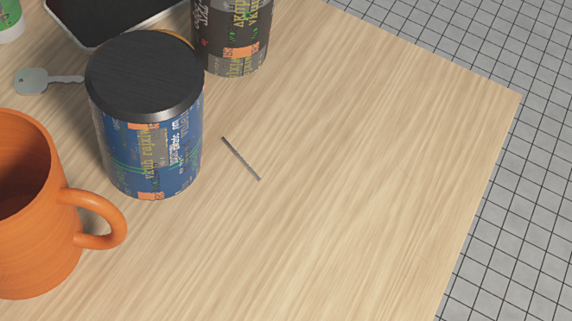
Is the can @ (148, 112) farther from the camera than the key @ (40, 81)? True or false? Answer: false
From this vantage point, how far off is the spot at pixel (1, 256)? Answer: around 35.7 cm
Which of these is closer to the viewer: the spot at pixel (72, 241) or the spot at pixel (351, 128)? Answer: the spot at pixel (72, 241)
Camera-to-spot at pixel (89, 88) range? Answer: around 38.2 cm
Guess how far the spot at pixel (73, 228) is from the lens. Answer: around 40.8 cm
